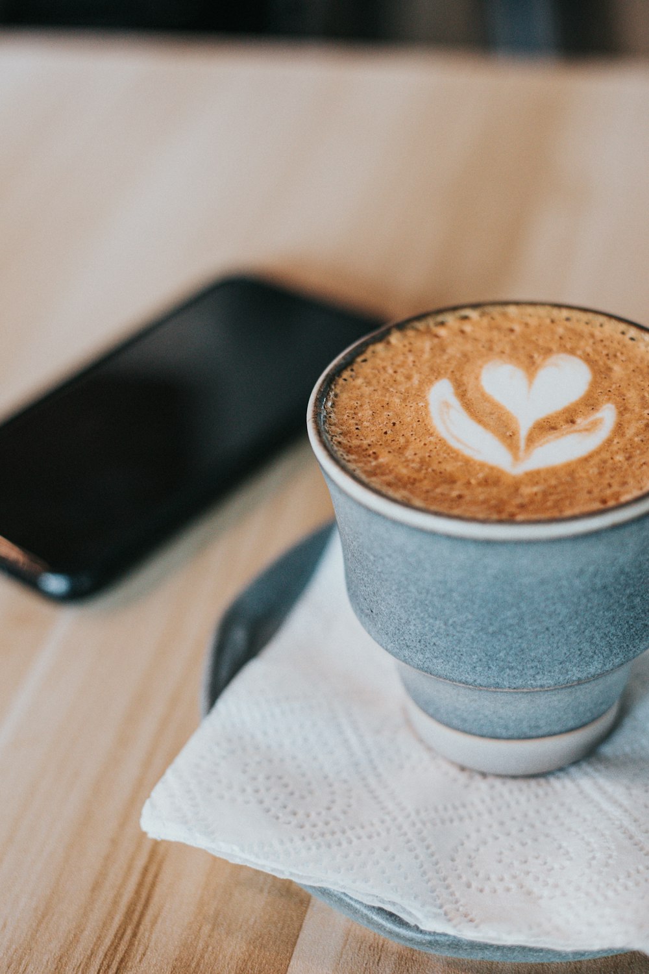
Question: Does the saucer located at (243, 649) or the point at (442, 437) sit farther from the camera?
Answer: saucer located at (243, 649)

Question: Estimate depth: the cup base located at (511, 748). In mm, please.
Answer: 323

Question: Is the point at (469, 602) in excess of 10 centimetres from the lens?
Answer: yes

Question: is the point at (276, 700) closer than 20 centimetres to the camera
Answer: no

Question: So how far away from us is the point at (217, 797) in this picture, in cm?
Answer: 31.5

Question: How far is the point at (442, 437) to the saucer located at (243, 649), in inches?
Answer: 3.7

